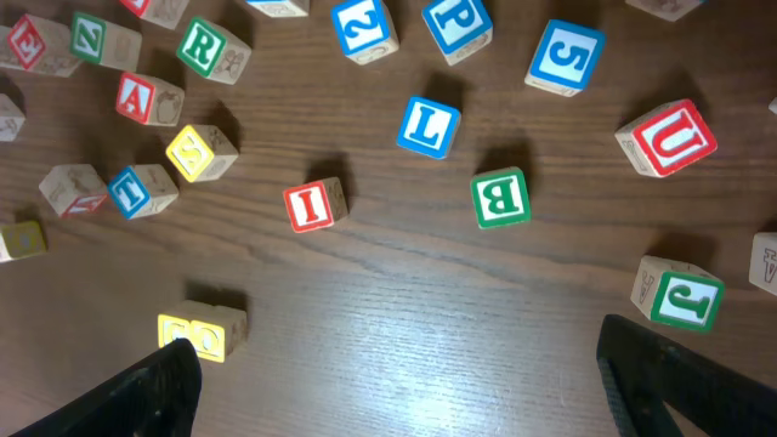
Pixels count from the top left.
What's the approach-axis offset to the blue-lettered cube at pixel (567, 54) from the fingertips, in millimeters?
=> 151 millimeters
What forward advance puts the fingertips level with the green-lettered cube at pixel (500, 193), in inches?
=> 5 inches
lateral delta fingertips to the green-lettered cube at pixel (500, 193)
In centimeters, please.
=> 7 centimeters right
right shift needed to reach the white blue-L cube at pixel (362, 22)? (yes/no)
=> no
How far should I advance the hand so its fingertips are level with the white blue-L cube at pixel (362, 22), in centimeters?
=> 18 centimeters
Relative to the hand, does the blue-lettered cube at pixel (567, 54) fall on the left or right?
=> right
